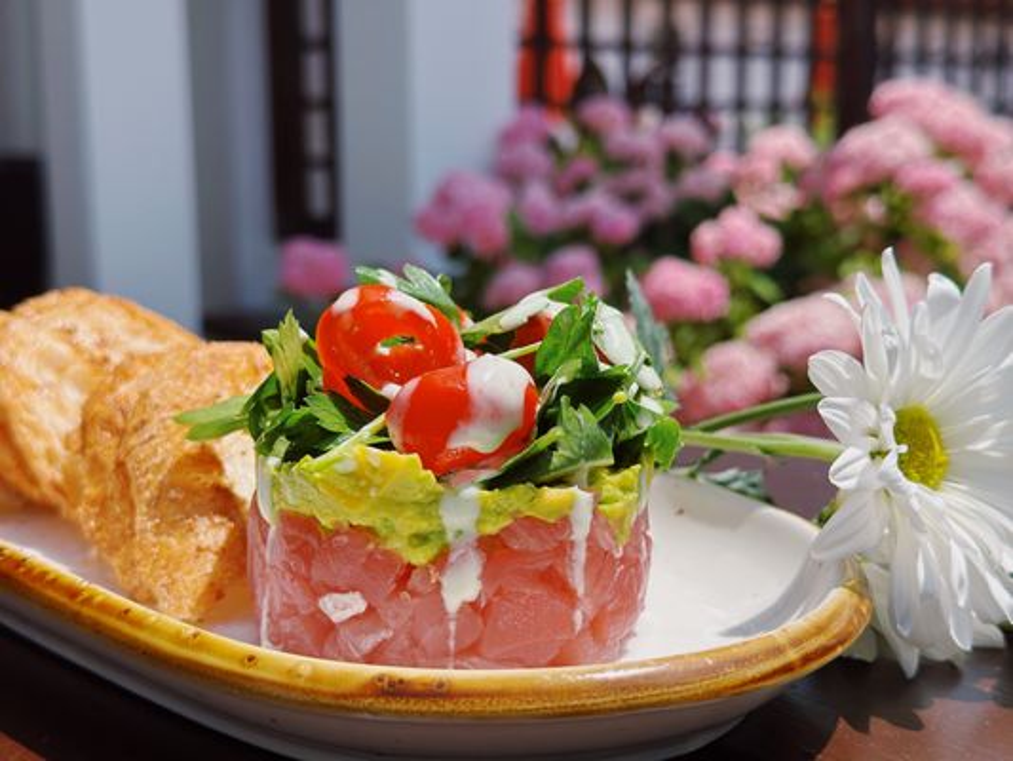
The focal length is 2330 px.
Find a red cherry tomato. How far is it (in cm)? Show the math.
Pixel: (464, 415)
Edge pixels: (390, 432), (536, 396)
Span in pixels = √((536 − 390)² + (432 − 396)²) = 150 px
True span ≈ 2.8 cm
Distance = focal length × true span / span in pixels = 2330 × 2.8 / 150 = 43.5 cm
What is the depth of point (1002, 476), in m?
0.47
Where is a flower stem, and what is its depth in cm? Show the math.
Pixel: (764, 444)
Edge pixels: (683, 436), (842, 449)
Span in pixels = √((842 − 683)² + (449 − 436)²) = 160 px
True span ≈ 3.4 cm
Distance = focal length × true span / span in pixels = 2330 × 3.4 / 160 = 49.5 cm
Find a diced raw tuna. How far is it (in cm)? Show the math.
Pixel: (413, 609)
Edge pixels: (253, 590), (641, 598)
Span in pixels = √((641 − 253)² + (598 − 590)²) = 388 px
True span ≈ 7.3 cm
Distance = focal length × true span / span in pixels = 2330 × 7.3 / 388 = 43.8 cm
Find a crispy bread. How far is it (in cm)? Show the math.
Pixel: (168, 476)
Edge pixels: (160, 609), (173, 351)
Span in pixels = √((173 − 160)² + (609 − 351)²) = 258 px
True span ≈ 5.6 cm
Distance = focal length × true span / span in pixels = 2330 × 5.6 / 258 = 50.6 cm
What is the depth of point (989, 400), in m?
0.47
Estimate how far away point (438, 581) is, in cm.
43.6
